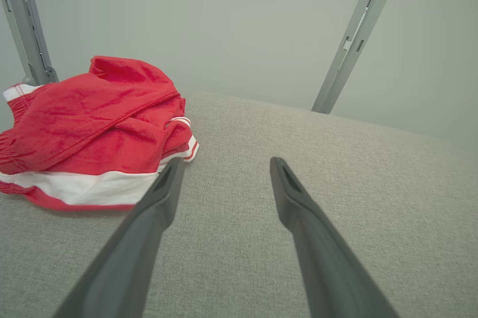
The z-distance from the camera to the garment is 0.21 meters.
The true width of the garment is 0.18 meters.
